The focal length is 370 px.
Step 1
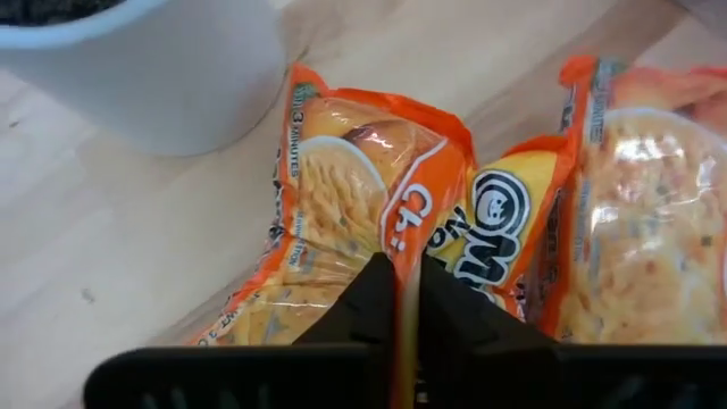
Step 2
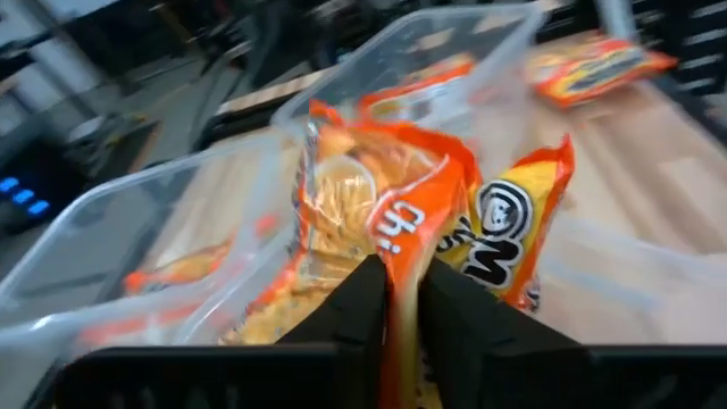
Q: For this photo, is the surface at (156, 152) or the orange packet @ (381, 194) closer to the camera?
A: orange packet @ (381, 194)
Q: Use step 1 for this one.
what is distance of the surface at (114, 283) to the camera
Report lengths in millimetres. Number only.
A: 163
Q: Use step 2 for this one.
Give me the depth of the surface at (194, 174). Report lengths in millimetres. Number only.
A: 422
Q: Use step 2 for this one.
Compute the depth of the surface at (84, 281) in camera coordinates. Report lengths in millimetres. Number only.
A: 393
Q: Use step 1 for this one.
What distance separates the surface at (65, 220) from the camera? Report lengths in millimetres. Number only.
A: 172
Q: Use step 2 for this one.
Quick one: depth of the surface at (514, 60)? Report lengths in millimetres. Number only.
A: 351
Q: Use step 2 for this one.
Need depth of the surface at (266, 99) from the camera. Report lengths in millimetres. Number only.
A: 785
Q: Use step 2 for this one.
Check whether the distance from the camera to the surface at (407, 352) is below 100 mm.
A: yep
